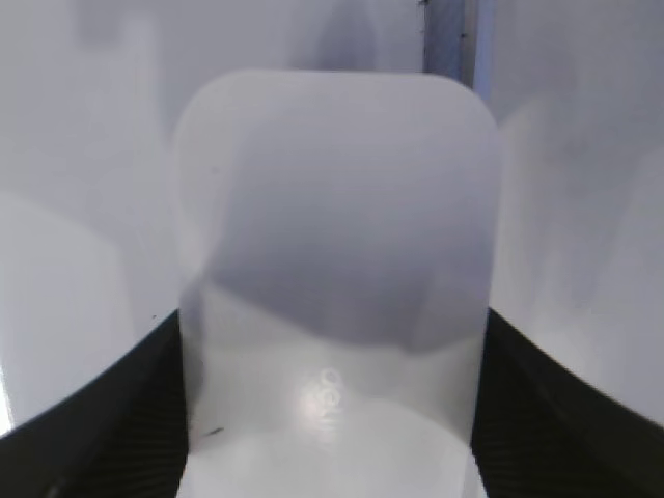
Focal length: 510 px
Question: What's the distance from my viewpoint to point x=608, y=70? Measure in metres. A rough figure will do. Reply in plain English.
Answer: Looks like 0.15 m.

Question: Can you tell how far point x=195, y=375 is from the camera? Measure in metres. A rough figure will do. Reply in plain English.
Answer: 0.11 m.

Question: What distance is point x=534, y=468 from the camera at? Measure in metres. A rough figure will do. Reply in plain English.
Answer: 0.08 m, roughly.

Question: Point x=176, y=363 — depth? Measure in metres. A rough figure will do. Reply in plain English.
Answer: 0.10 m.

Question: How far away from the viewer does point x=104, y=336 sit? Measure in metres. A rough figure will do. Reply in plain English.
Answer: Approximately 0.16 m.

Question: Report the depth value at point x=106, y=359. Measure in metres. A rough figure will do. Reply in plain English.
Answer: I'd estimate 0.16 m.

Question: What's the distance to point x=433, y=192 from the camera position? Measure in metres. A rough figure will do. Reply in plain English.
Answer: It's about 0.09 m away.

